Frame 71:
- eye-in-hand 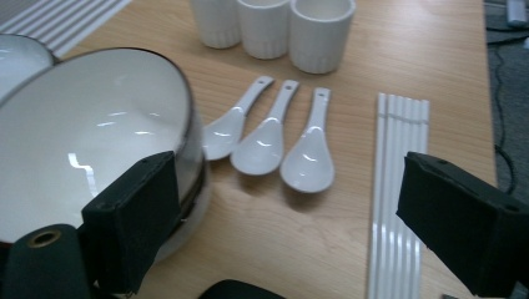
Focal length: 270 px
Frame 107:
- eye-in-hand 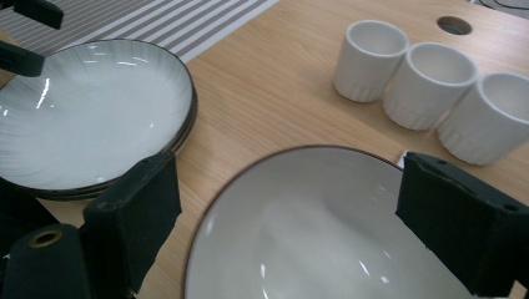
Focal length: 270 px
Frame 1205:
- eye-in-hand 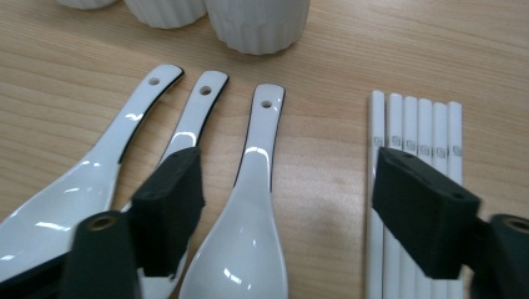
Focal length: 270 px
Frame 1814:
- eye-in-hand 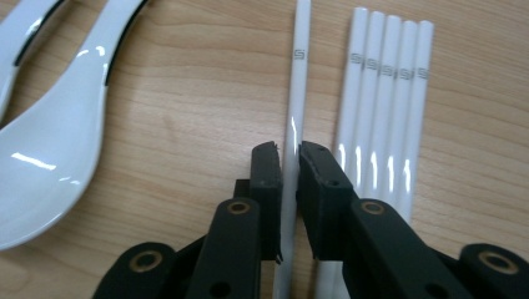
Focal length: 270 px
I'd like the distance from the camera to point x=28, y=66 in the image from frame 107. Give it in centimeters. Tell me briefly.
Around 23.2 centimetres.
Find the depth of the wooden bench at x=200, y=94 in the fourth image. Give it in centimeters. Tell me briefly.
Roughly 12.2 centimetres from the viewpoint.
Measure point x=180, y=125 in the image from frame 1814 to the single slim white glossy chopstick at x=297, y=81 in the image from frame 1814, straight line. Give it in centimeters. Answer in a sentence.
That's roughly 5.6 centimetres.
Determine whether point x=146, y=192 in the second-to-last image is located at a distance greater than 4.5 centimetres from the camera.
Yes
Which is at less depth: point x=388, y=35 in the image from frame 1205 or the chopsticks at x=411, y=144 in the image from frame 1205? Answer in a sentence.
I'd say the chopsticks at x=411, y=144 in the image from frame 1205.
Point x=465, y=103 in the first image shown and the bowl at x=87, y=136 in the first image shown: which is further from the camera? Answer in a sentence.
Point x=465, y=103 in the first image shown is deeper.
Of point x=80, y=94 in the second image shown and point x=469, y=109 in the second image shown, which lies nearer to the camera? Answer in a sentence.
That would be point x=469, y=109 in the second image shown.
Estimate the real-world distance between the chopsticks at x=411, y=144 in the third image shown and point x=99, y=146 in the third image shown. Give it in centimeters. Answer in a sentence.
I'd say 16.4 centimetres.
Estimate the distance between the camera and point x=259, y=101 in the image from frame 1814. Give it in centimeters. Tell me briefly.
12.3 centimetres.
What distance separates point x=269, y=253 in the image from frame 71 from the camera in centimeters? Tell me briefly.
Maybe 20.8 centimetres.
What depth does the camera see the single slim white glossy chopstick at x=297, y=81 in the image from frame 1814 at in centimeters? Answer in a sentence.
It's about 12.3 centimetres away.
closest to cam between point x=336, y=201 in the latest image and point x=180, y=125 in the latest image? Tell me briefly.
point x=336, y=201 in the latest image
